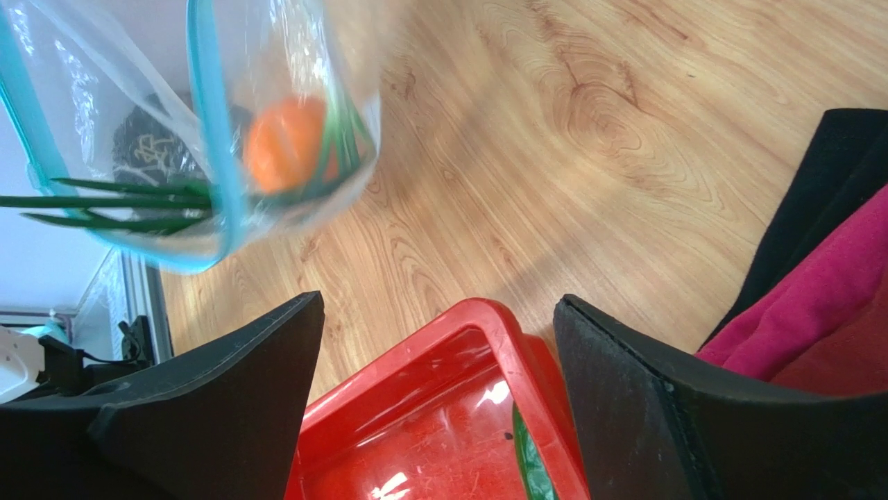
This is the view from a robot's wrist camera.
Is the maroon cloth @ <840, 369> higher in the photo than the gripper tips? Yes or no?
No
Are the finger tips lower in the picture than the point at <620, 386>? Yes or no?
No
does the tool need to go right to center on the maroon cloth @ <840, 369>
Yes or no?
Yes
